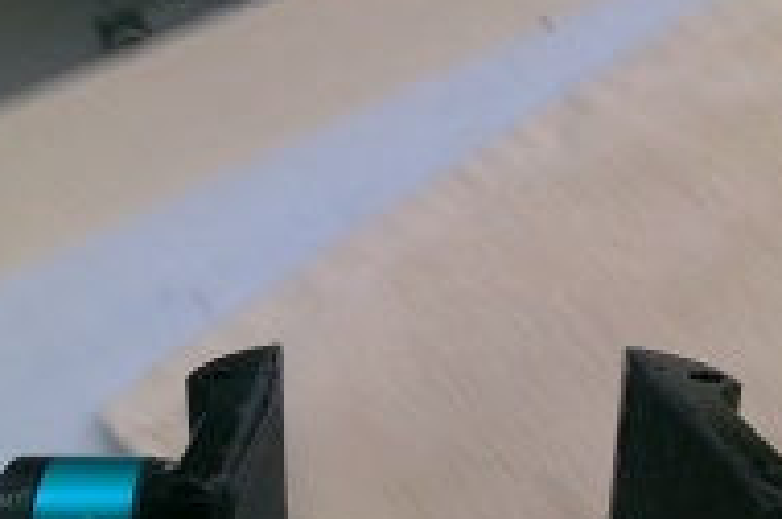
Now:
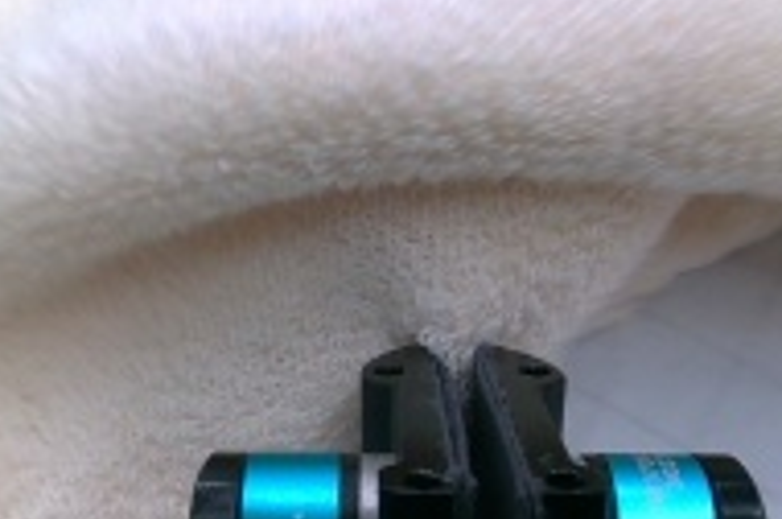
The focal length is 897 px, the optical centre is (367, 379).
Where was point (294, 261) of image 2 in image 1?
out of view
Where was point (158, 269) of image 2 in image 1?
out of view
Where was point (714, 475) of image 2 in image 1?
on the gripper
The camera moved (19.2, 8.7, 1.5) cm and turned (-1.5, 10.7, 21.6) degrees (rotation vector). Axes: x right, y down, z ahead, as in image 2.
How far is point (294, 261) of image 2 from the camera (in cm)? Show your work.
Same point in image 1: out of view, so can't triangulate
Depth by eye ≈ 12.0 cm
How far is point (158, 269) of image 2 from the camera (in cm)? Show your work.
Same point in image 1: out of view, so can't triangulate
Depth by eye ≈ 12.1 cm
